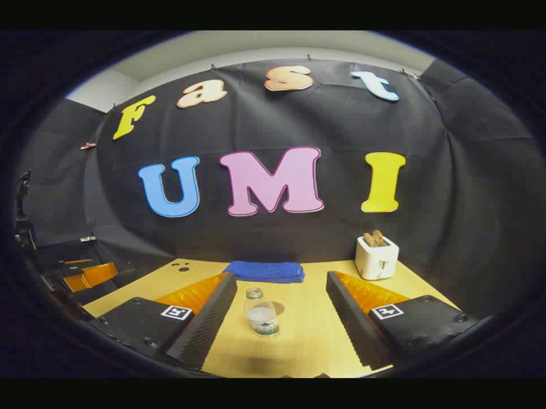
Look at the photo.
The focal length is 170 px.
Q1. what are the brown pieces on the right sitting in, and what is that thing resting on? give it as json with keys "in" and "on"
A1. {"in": "white toaster-like holder", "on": "wooden table"}

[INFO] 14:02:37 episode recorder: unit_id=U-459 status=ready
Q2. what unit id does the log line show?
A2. the unit id in the log is U-459.

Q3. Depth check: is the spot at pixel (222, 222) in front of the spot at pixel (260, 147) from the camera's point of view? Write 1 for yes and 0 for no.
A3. 0

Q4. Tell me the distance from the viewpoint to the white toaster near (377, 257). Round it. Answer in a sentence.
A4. From where the picture was taken, the white toaster near (377, 257) is about 48 centimeters away.

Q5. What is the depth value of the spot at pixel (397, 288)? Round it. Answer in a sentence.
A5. In this image, the depth of the spot at pixel (397, 288) is roughly 40 centimeters.

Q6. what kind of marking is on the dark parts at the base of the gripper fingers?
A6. black and white square tags

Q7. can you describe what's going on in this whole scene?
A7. a gripper with two dark, ridged fingers reaches over a light wooden table, with clear cup-like things between the fingers. a folded blue cloth and a white toaster-like holder with brown pieces sticking out sit further back. behind the table hangs a black cloth with big colourful letters on it.

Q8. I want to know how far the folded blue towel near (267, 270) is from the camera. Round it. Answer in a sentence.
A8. The folded blue towel near (267, 270) lies at roughly 68 centimeters from the camera.

